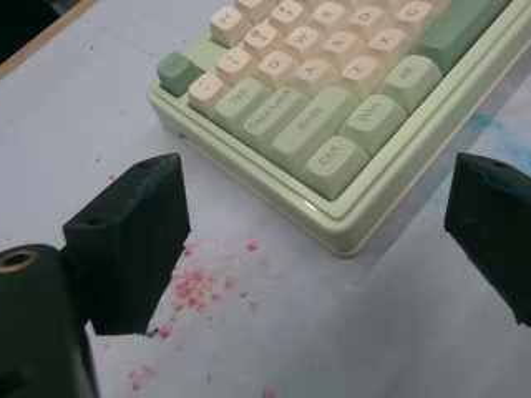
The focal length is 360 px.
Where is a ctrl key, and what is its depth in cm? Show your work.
Location: (339, 161)
Edges: (314, 189), (354, 143)
Size in pixels = √((354 - 314)² + (189 - 143)²) = 61 px
Actual size ≈ 2.2 cm
Depth = focal length × actual size / size in pixels = 360 × 2.2 / 61 = 13.0 cm
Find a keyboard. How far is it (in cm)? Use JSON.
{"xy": [324, 93], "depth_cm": 14.7}
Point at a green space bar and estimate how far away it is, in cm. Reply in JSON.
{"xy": [455, 30], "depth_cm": 14.5}
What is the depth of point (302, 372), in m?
0.124
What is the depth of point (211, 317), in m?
0.145
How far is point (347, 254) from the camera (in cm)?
13.9
